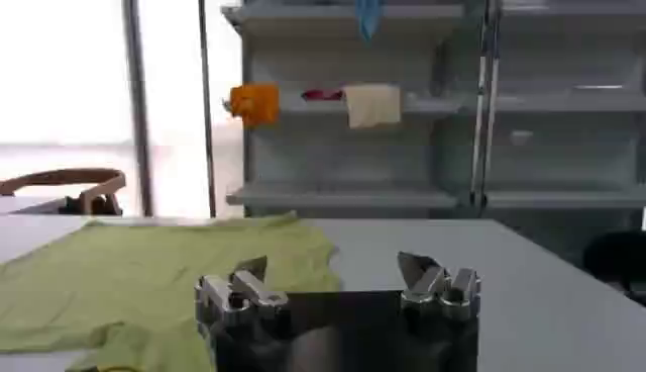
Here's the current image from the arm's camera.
With the spot at pixel <469, 89> set to zero depth, the spot at pixel <302, 63> sits at 1.3 feet.
The spot at pixel <616, 218> appears at a camera distance of 4.8 feet.
The Euclidean distance from the spot at pixel <616, 218> to the spot at pixel <520, 99> measures 2.6 feet.
The 3D distance between the spot at pixel <327, 77> and the spot at pixel <469, 89> comes to 2.2 feet.
Straight-line distance, the spot at pixel <213, 28> to the spot at pixel <302, 63>: 1.9 feet.
The depth at the spot at pixel <213, 28> is 5.8 feet.
Seen from the camera, the spot at pixel <520, 99> lies at a depth of 4.0 feet.
